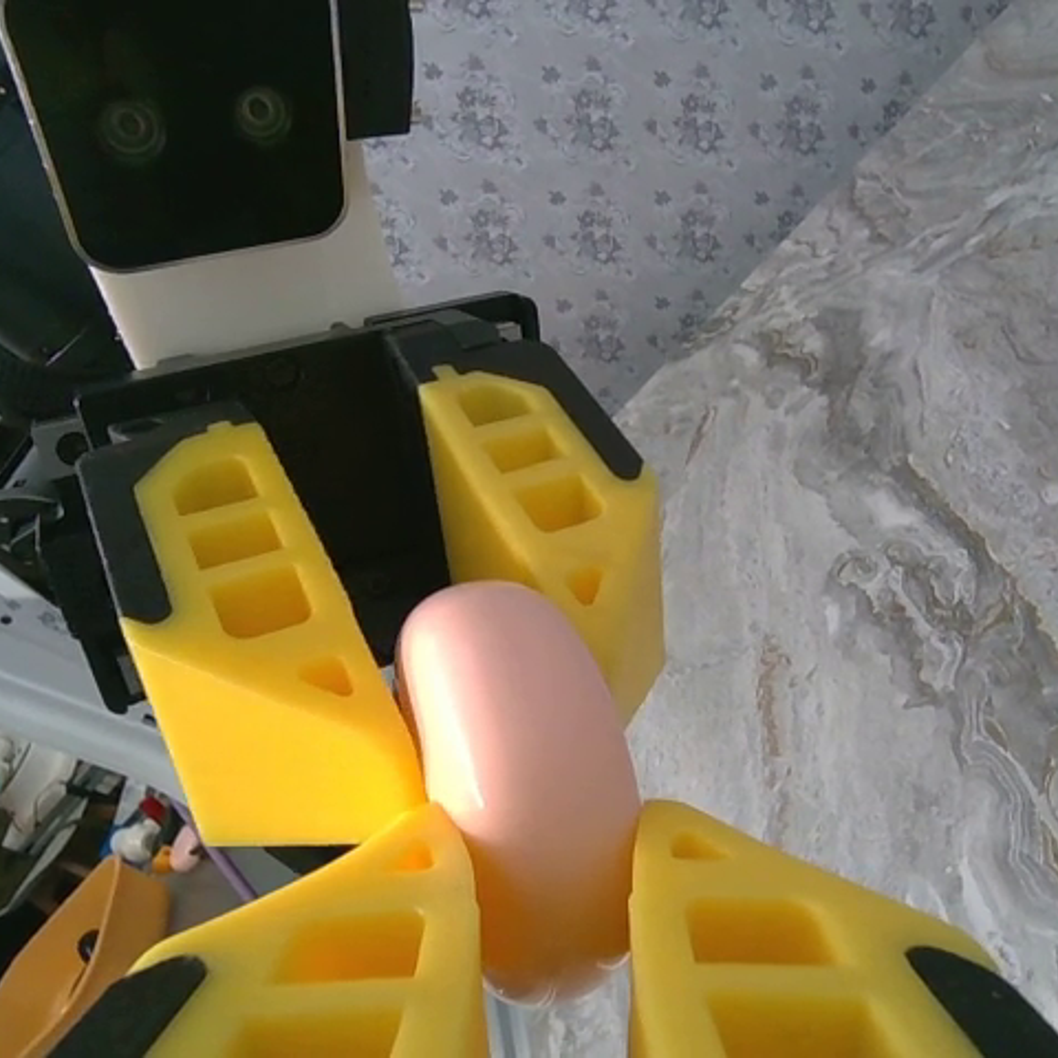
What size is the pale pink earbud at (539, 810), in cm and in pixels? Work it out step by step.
Actual span ~ 4.3 cm
Endpoints: (476, 585), (590, 988)
Span in the image = sqrt((590 - 476)**2 + (988 - 585)**2) = 419 px
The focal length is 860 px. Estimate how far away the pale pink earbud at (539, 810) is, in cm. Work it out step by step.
Distance = focal length * actual span / span in the image = 860 * 4.3 / 419 = 8.8 cm
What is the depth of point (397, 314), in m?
0.167
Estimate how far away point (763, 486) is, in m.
0.533
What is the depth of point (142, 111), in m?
0.118
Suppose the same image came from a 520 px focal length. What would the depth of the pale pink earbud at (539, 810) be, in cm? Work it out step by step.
Distance = focal length * actual span / span in the image = 520 * 4.3 / 419 = 5.3 cm
